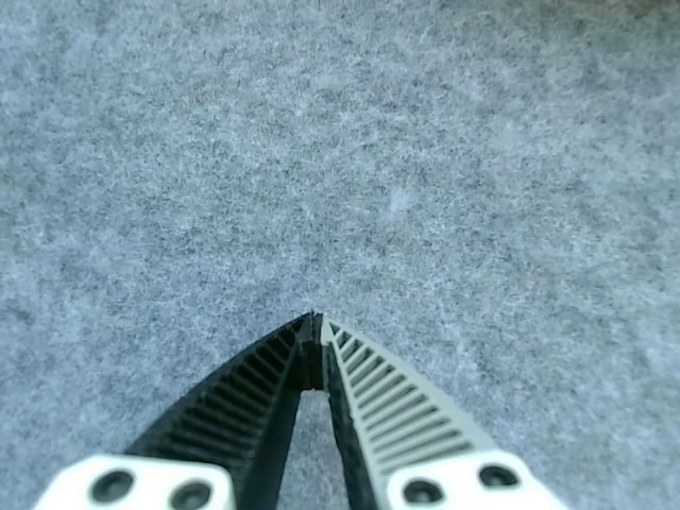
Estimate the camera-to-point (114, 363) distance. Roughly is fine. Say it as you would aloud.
thirteen centimetres
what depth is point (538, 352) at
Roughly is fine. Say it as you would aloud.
thirteen centimetres
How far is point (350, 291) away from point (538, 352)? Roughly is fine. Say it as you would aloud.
five centimetres
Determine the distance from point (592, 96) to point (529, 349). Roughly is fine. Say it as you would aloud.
seven centimetres
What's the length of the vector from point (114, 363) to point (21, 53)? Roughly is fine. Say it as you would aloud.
nine centimetres
